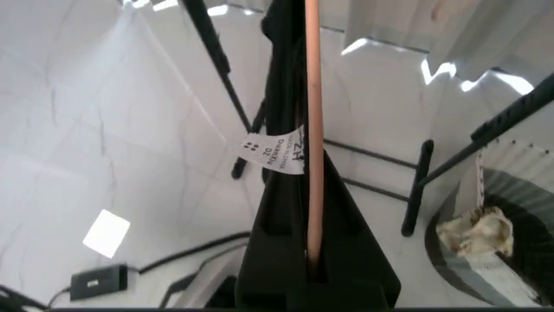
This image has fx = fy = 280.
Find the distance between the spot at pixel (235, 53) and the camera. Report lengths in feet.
4.7 ft.

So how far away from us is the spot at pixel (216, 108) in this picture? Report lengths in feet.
4.3 ft.

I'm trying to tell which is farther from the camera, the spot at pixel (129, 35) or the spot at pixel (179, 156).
The spot at pixel (129, 35).

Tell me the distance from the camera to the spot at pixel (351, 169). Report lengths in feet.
3.8 ft.

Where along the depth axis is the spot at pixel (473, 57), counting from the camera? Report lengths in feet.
3.7 ft.

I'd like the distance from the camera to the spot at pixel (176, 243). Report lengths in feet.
3.7 ft.

